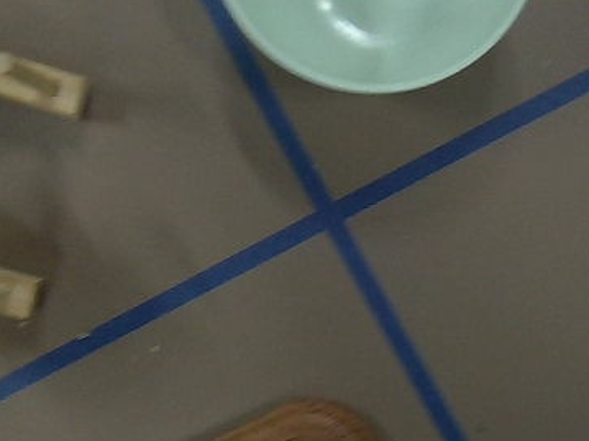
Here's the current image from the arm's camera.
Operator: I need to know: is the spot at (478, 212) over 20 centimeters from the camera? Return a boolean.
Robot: true
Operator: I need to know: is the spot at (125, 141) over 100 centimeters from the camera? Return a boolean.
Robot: false
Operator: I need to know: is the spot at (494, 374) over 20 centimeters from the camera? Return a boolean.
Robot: true
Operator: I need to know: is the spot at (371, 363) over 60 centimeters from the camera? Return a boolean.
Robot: false
